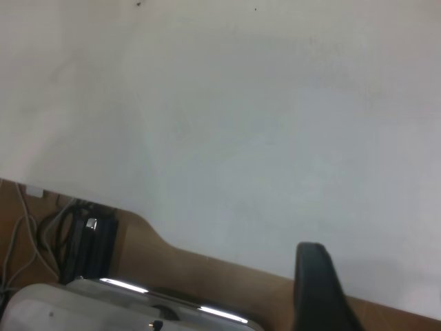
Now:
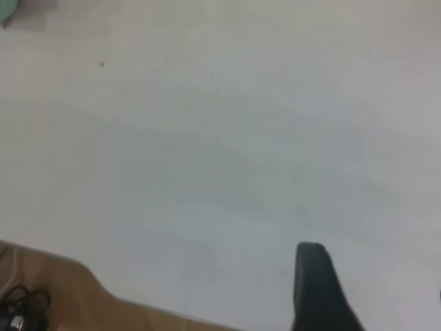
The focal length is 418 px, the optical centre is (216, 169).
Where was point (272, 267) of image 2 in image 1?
[318, 220]
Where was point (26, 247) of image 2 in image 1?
[87, 199]
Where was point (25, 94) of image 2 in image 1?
[66, 41]
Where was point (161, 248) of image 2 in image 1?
[210, 201]
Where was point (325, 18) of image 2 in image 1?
out of view
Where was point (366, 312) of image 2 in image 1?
[411, 264]
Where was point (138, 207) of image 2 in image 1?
[186, 160]
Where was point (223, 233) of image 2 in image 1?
[269, 186]
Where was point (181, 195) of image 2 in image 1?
[227, 147]
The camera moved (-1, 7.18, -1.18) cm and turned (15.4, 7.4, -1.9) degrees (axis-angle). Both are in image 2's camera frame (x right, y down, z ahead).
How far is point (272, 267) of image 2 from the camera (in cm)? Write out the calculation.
In image 1: (318, 220)
Lens distortion: small
With the camera's turn undone = (318, 220) rotated by (-15.4, -7.4, 1.9) degrees = (264, 341)
Parallax in y = 341 − 267 = 74 px
Pixels from centre = 341 − 169 = 172 px
Depth = (focal length × move down − pixels from centre × move ahead) ÷ parallax = (418 × 7.18 − 172 × (-1.18)) ÷ 74 = (3001.24 − (-202.96)) ÷ 74 = 3204.2 ÷ 74 = 43.3 cm
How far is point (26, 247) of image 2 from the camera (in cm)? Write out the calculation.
In image 1: (87, 199)
Lens distortion: small
With the camera's turn undone = (87, 199) rotated by (-15.4, -7.4, 1.9) degrees = (12, 316)
Parallax in y = 316 − 247 = 69 px
Pixels from centre = 316 − 169 = 147 px
Depth = (focal length × move down − pixels from centre × move ahead) ÷ parallax = (418 × 7.18 − 147 × (-1.18)) ÷ 69 = (3001.24 − (-173.46)) ÷ 69 = 3174.7 ÷ 69 = 46.0 cm
